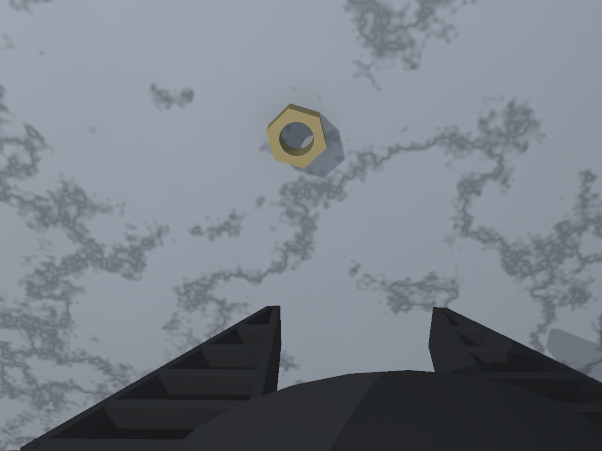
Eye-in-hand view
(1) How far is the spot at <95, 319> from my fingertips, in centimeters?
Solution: 21 centimeters
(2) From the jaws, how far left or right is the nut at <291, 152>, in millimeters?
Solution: left 23 millimeters
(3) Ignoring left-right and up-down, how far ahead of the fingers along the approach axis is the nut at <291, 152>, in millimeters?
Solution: 118 millimeters
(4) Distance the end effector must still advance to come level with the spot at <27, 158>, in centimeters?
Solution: 13 centimeters
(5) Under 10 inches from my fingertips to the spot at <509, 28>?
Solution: yep
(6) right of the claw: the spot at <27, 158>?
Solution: nope
